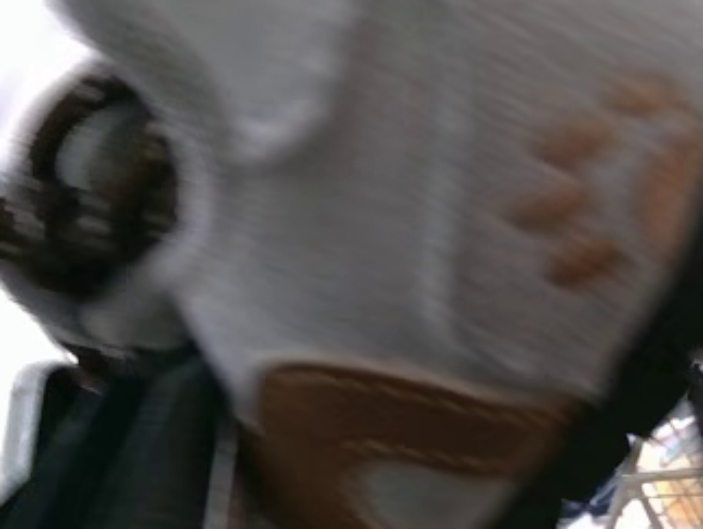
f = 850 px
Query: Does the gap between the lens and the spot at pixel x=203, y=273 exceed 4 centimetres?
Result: yes
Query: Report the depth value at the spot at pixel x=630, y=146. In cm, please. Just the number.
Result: 7.8
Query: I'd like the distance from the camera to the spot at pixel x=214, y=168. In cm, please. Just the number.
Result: 7.8
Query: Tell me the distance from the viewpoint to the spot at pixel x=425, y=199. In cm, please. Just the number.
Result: 7.4
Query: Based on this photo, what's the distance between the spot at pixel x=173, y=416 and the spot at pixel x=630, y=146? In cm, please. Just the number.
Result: 4.9
